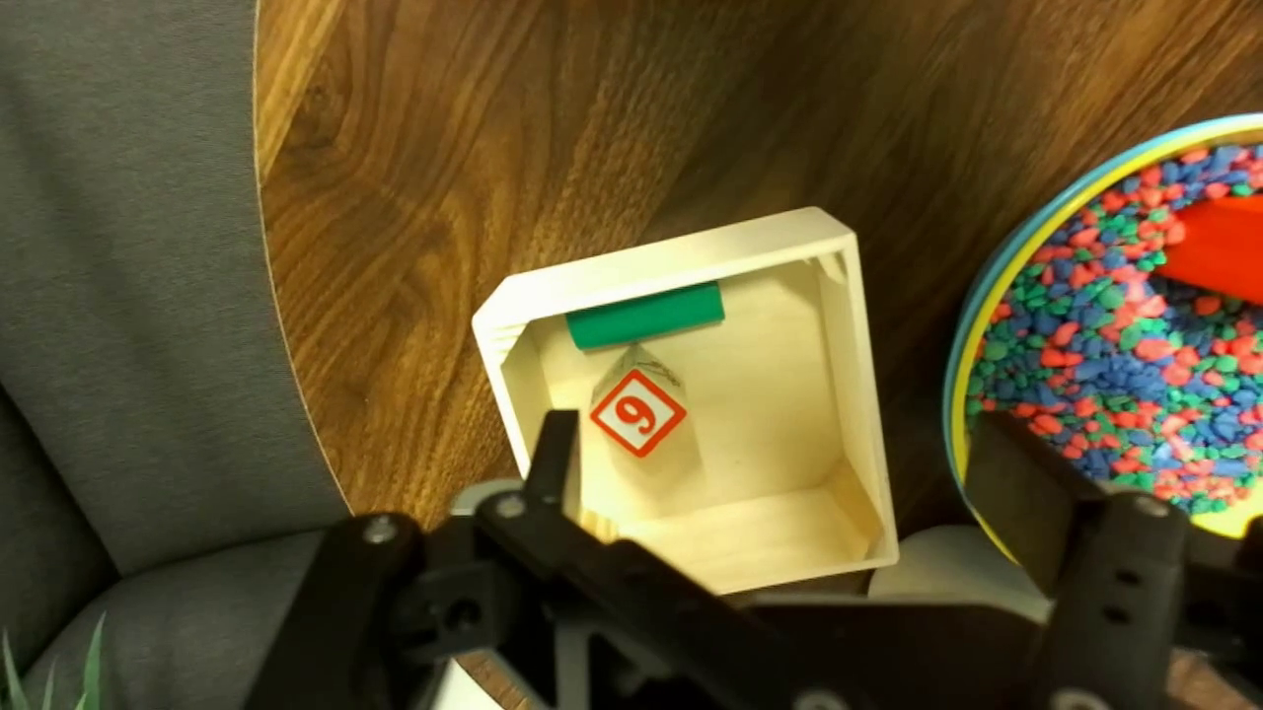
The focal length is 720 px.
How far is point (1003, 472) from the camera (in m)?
0.144
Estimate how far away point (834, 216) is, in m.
0.296
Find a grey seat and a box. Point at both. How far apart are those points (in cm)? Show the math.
Grey seat: at (169, 489), depth ≈ 105.7 cm
Box: at (770, 516), depth ≈ 33.3 cm
Gap in the image plane ≈ 75.2 cm
Depth gap = 105.7 - 33.3 = 72.4 cm
Straight-line distance = √(gap in the image plane² + depth gap²) = √(75.2² + 72.4²) = 104.4 cm
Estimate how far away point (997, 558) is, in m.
0.322
